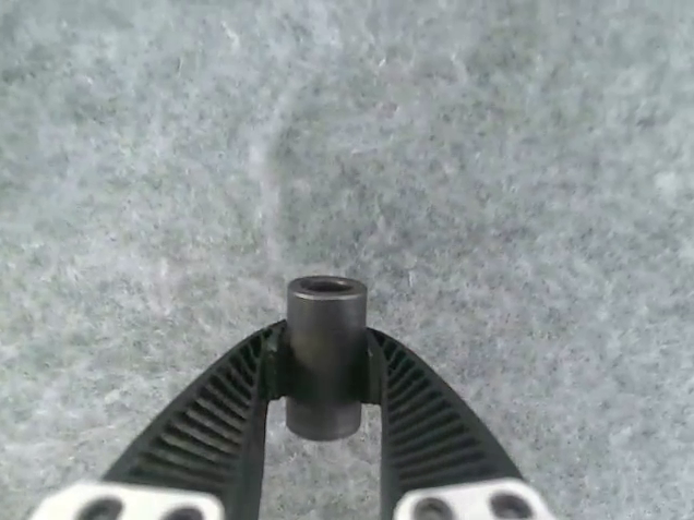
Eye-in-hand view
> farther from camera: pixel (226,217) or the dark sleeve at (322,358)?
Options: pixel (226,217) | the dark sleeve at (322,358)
pixel (226,217)
